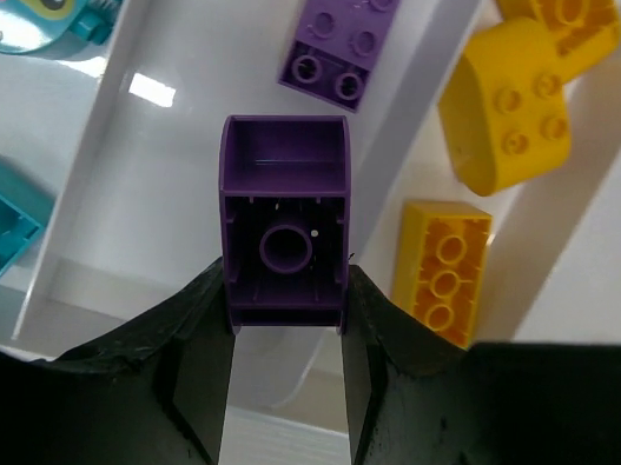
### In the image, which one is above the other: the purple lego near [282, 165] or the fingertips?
the purple lego near [282, 165]

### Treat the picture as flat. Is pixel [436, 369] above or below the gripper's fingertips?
below

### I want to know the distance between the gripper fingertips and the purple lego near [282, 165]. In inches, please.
1.6

